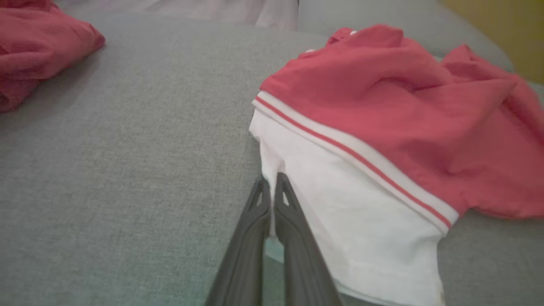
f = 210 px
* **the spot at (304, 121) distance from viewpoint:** 0.16 m
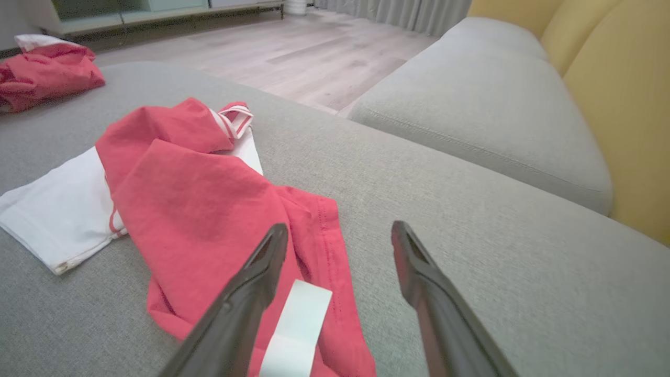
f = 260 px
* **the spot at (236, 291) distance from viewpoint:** 0.07 m
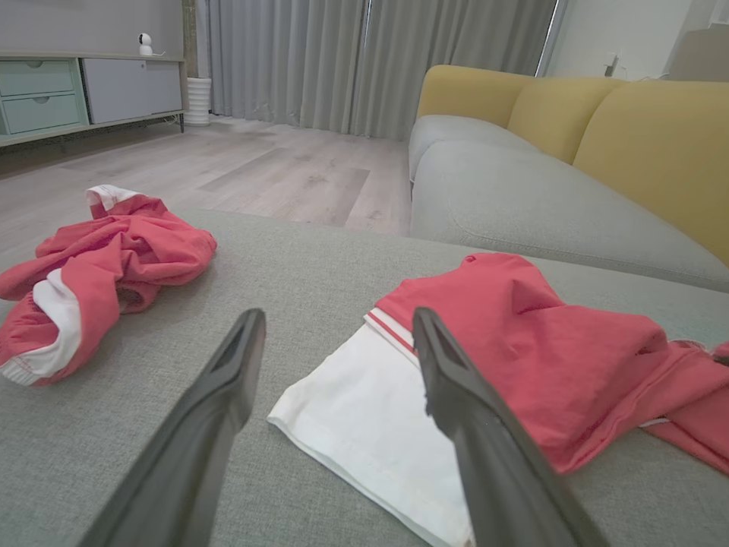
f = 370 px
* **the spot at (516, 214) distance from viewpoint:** 0.74 m
